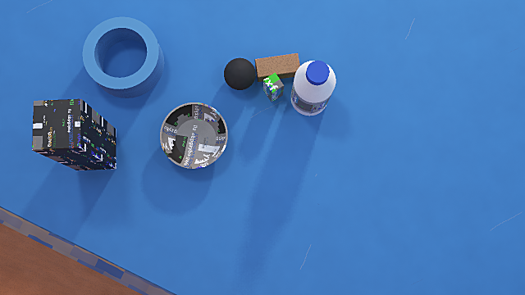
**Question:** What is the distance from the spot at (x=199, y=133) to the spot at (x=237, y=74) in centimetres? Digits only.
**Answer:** 10.5

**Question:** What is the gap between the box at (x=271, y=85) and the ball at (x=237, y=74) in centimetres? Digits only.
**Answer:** 1.5

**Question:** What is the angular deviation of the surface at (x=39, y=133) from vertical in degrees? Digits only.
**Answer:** 90

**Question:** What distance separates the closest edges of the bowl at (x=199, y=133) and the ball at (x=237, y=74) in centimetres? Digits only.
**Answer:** 4.3

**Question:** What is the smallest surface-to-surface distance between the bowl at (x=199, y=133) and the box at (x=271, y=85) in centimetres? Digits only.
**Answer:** 7.7

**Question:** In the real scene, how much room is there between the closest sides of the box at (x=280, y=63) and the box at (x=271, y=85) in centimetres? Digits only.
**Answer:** 0.5

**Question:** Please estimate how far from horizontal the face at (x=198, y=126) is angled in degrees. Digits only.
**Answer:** 0

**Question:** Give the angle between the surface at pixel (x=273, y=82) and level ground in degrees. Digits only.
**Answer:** 0

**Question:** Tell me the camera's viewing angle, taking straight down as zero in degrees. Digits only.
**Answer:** 11

